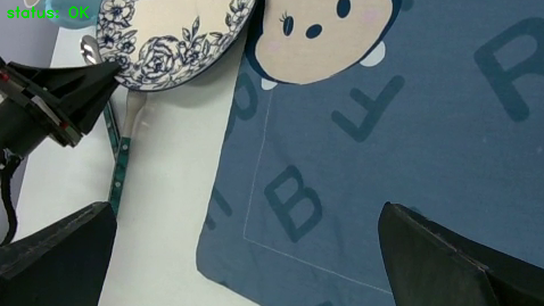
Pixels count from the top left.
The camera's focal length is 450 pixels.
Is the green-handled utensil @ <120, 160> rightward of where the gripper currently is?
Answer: No.
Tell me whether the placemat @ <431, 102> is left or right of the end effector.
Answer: Right.
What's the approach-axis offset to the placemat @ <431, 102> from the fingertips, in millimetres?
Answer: ~140 mm.
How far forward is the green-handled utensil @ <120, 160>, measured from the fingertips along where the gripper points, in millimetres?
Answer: ~266 mm.
